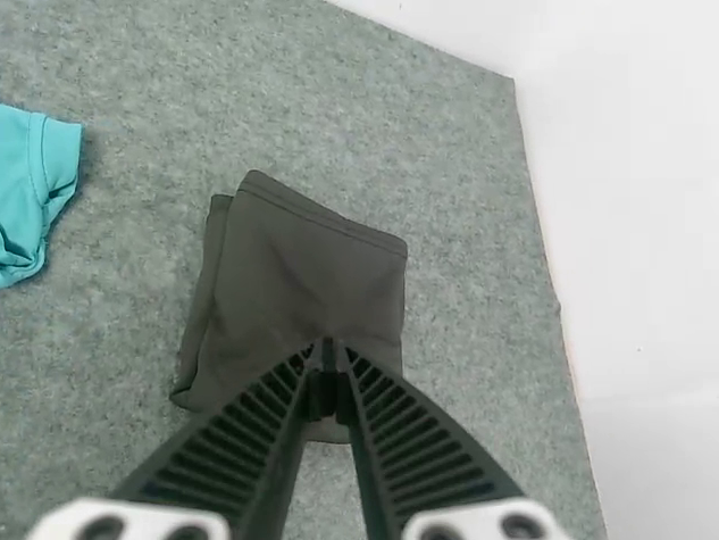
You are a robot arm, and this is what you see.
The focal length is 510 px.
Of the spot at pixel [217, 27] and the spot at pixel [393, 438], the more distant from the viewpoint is the spot at pixel [217, 27].
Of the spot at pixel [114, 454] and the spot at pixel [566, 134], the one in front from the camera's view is the spot at pixel [114, 454].
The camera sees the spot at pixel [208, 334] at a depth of 337 mm.
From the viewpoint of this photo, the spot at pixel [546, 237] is 580 mm away.
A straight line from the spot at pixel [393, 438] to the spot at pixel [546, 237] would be 530 mm long.
